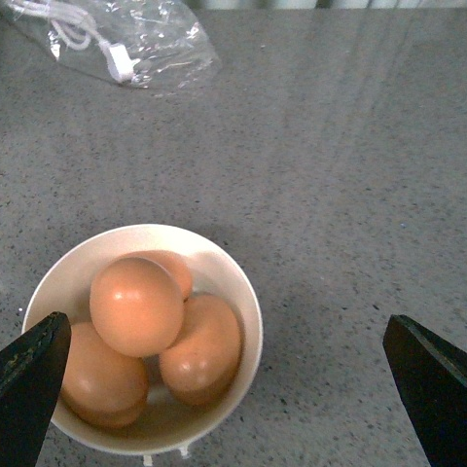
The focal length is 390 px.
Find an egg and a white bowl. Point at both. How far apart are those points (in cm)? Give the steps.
Egg: pixel (199, 365), depth ≈ 18.1 cm
White bowl: pixel (168, 425), depth ≈ 18.4 cm
Gap in the image plane ≈ 3.3 cm
Depth gap = 18.4 - 18.1 = 0.3 cm
Distance = sqrt(gap in the image plane^2 + depth gap^2) = sqrt(3.3^2 + 0.3^2) = 3.3 cm
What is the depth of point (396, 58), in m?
0.416
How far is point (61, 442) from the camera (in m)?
0.199
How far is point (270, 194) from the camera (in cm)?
29.9
